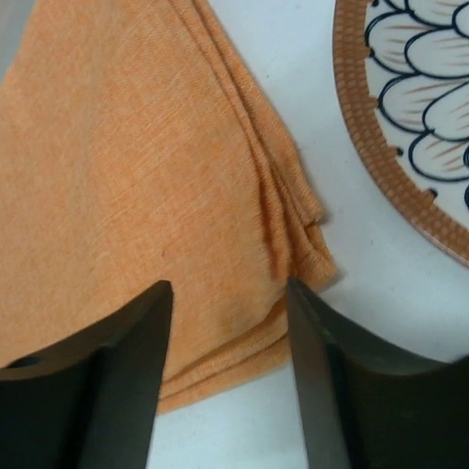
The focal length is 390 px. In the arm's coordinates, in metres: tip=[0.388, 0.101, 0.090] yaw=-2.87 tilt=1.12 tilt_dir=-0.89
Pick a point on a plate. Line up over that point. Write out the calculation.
Plate: pixel (446, 80)
Going straight down, the gripper lands at: (276, 284)
Error right in the picture ≈ 0.070 m
Error up in the picture ≈ 0.080 m
Picture right, in the arm's axes = (cos(yaw), sin(yaw)) = (cos(-2.87), sin(-2.87)) = (-0.963, -0.268)
Picture up, in the arm's axes = (-sin(yaw), cos(yaw)) = (0.268, -0.963)
Move = error right × picture right + error up × picture up = 0.070 × (-0.963, -0.268) + 0.080 × (0.268, -0.963) = (-0.046, -0.096) m
Goal = tip + move = (0.388, 0.101) + (-0.046, -0.096) = (0.342, 0.005) m
Length of the move = √((-0.046)² + (-0.096)²) = 0.106 m
Lined up to begin with (within 0.02 m)? 0.106 ≥ 0.02, so no
